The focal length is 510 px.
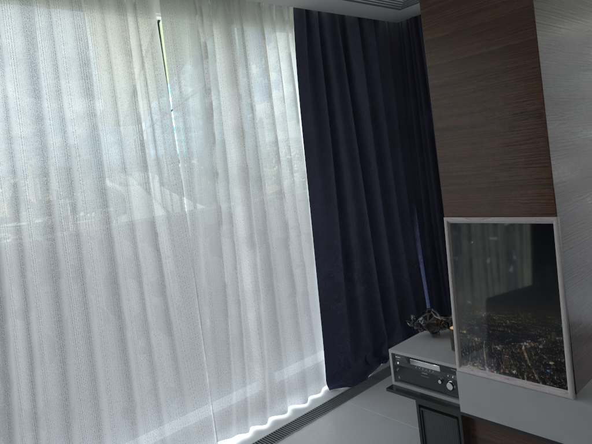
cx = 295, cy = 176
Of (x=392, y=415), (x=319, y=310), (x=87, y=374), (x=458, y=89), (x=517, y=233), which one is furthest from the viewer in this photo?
(x=319, y=310)

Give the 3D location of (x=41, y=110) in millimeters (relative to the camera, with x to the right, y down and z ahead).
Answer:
(-1150, -299, 2306)

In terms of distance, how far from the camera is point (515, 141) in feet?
6.78

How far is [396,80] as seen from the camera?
4130 millimetres

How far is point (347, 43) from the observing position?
12.2 ft

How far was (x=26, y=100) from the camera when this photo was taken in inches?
90.9

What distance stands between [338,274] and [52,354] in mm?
1826

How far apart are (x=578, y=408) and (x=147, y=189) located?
212 centimetres

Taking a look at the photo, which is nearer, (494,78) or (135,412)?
(494,78)

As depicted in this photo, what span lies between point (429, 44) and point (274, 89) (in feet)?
4.08

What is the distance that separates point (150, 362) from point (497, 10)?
7.56ft

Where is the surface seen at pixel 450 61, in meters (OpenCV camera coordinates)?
(0.68, -0.50, 2.24)

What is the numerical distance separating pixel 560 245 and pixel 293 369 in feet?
6.24

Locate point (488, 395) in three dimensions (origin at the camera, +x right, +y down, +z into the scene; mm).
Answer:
(835, 953, 2219)

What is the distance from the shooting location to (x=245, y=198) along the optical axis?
304 centimetres

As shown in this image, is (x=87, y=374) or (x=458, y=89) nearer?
(x=458, y=89)

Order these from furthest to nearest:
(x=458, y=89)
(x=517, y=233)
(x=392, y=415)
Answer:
(x=392, y=415) > (x=458, y=89) > (x=517, y=233)

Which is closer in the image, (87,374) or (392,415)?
(87,374)

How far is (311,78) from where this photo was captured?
11.5 ft

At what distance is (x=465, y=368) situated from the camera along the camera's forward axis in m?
2.30

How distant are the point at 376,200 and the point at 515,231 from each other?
5.63 ft

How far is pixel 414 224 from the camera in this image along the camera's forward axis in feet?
13.7

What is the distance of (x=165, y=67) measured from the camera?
9.91ft
